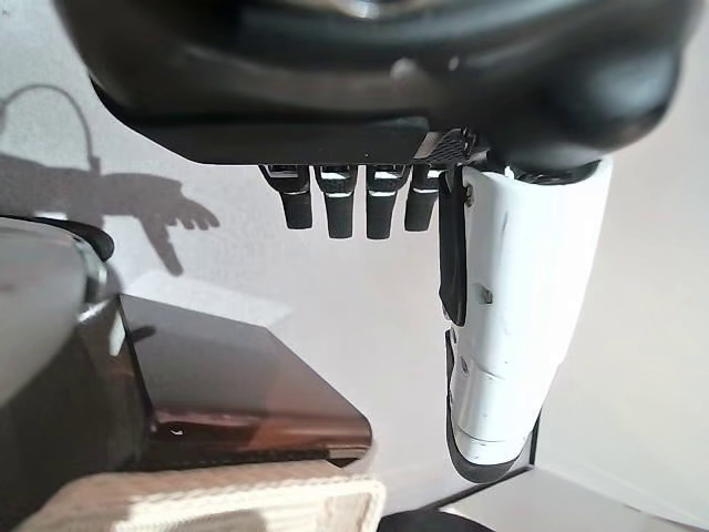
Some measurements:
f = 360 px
does the camera sit more than 1 metre from the spot at (102,237) Answer: No.
What's the range from the camera to the spot at (368,246) in m? Answer: ~0.948 metres.
From the viewpoint of this shot, is the spot at (429,239) under 0.4 metres away? Answer: No.
Along the viewing direction, how far away is the spot at (275,215) in m? Answer: ~0.775 metres.
